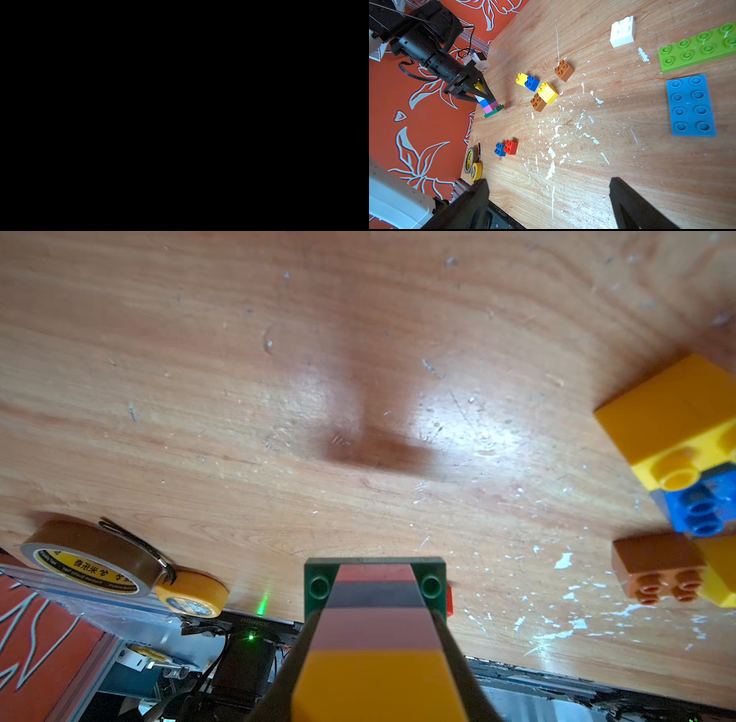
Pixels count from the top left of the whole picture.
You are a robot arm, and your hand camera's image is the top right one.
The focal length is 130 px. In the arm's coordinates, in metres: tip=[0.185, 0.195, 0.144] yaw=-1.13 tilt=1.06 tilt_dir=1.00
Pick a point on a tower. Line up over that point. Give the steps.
Tower: at (488, 105)
Spot straight below the gripper: (612, 175)
Gap right in the picture: about -0.295 m
Gap up in the picture: about 0.162 m
Picture right, in the arm's axes = (cos(yaw), sin(yaw)) = (cos(-1.13), sin(-1.13)) = (0.427, -0.904)
Picture up, in the arm's axes = (-sin(yaw), cos(yaw)) = (0.904, 0.427)
Move = gap right * picture right + gap up * picture up = -0.295 * (0.427, -0.904) + 0.162 * (0.904, 0.427) = (0.020, 0.336) m
Goal = tip + move = (0.185, 0.195) + (0.020, 0.336) = (0.205, 0.531) m
Length of the move = sqrt(0.020^2 + 0.336^2) = 0.337 m
Lined up before moving (within 0.02 m)? 0.337 >= 0.02, so no
